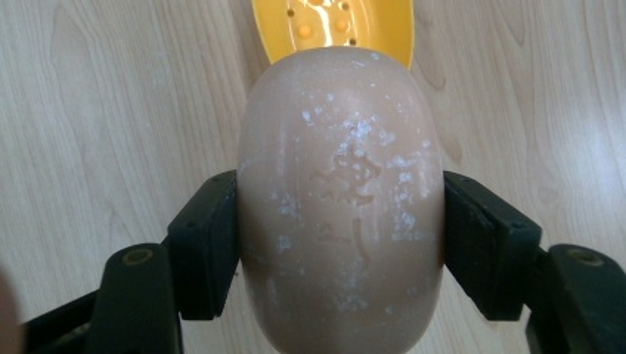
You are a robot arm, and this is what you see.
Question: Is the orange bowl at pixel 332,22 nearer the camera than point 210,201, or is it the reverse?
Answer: Closer: point 210,201

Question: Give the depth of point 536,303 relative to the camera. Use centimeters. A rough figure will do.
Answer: Estimated at 7 centimetres.

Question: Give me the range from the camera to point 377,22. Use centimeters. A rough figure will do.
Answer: Approximately 19 centimetres.

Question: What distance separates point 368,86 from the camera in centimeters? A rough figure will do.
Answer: I'd say 8 centimetres.

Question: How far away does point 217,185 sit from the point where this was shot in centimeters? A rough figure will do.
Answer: I'd estimate 9 centimetres.

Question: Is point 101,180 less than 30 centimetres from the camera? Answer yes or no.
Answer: yes

